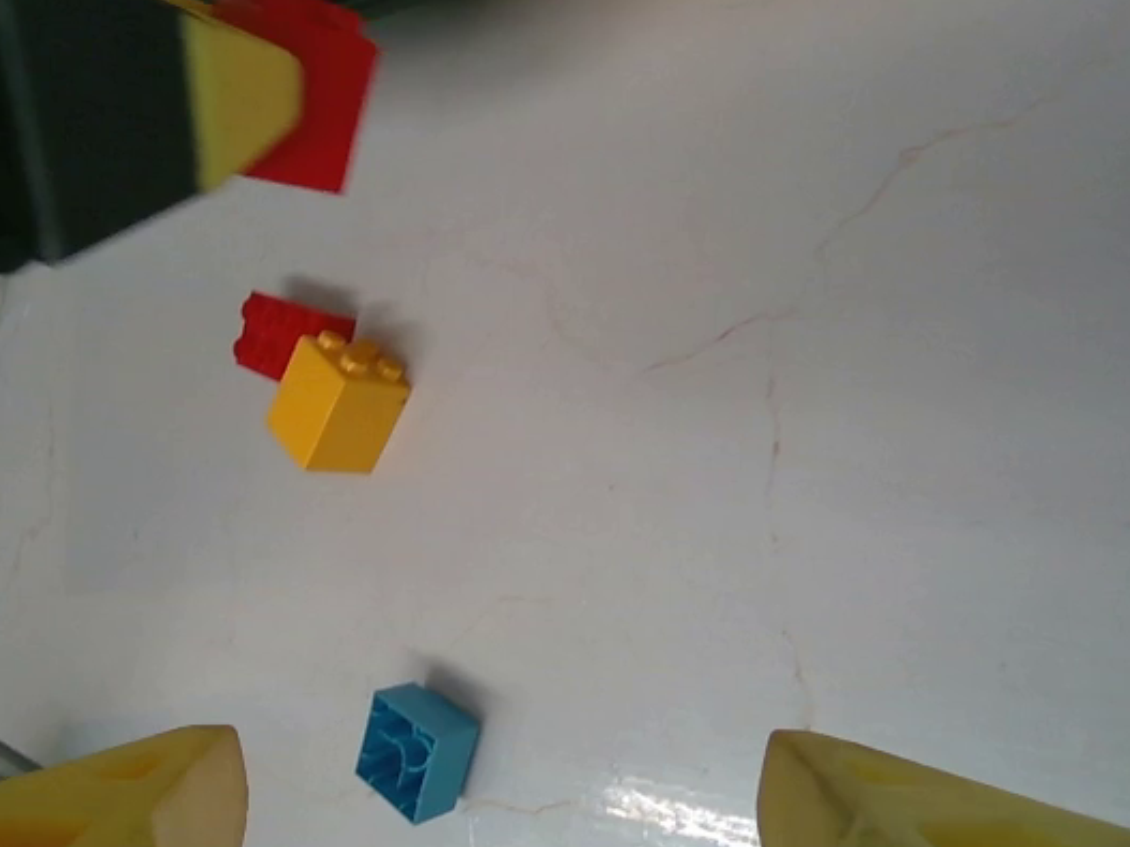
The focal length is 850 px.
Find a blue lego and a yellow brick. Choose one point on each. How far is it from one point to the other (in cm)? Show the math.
Blue lego: at (421, 736), depth: about 27.9 cm
Yellow brick: at (339, 397), depth: about 28.8 cm
Difference in the image plane: about 11.7 cm
Depth difference = 28.8 - 27.9 = 0.9 cm
Total distance = sqrt(difference in the image plane^2 + depth difference^2) = sqrt(11.7^2 + 0.9^2) = 11.7 cm
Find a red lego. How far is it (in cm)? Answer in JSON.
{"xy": [273, 322], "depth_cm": 33.3}
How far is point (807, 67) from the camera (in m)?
0.216
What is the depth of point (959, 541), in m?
0.189
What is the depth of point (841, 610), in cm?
20.5
